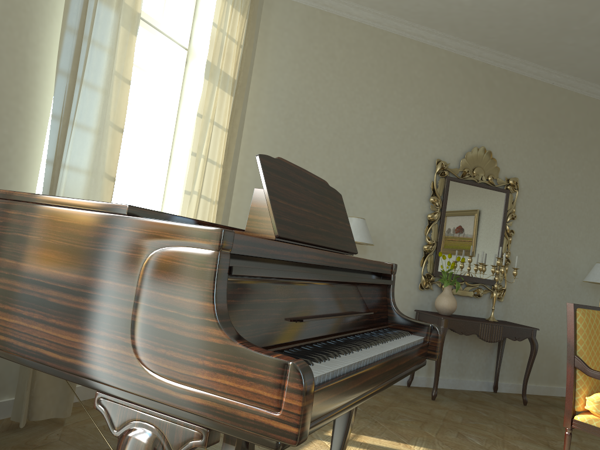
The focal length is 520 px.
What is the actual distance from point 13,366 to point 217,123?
7.15 ft

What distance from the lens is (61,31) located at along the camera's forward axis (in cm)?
277

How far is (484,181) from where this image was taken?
5539mm

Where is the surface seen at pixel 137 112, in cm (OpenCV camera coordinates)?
(-124, -86, 396)

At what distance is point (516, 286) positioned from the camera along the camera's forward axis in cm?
573

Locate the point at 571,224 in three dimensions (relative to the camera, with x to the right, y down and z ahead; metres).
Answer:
(3.14, 0.00, 6.00)

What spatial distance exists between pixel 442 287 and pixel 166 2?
12.2 ft

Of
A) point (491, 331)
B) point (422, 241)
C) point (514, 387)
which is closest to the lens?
point (491, 331)

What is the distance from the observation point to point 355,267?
1972mm

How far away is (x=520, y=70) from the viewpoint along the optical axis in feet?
18.8

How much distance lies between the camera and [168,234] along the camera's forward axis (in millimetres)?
1195

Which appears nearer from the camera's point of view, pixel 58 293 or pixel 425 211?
pixel 58 293

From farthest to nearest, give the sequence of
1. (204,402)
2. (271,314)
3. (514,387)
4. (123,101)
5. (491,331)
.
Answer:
(514,387) → (491,331) → (123,101) → (271,314) → (204,402)

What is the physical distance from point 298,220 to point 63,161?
1776 millimetres

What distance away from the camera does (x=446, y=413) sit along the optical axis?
172 inches

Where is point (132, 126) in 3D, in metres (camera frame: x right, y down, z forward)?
(-1.27, -0.75, 3.92)

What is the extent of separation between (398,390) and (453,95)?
307cm

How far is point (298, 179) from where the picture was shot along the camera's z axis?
1.80m

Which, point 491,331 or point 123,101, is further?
point 491,331

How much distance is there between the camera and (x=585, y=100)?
608 cm

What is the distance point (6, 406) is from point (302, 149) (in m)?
3.12

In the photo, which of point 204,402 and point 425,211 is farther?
point 425,211

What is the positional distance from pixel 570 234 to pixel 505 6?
2.78m
